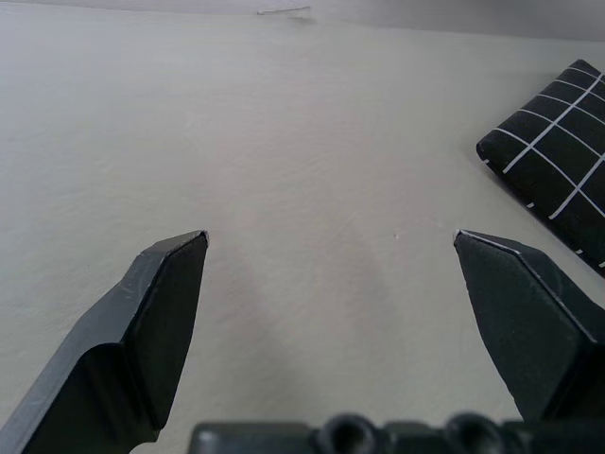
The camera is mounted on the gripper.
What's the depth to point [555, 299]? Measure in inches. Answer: 2.6
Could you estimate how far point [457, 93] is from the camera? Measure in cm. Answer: 26.5
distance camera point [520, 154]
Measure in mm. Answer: 219
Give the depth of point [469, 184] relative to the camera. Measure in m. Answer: 0.216
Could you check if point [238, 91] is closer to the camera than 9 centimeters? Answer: No
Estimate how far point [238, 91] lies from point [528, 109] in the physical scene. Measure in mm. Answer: 199
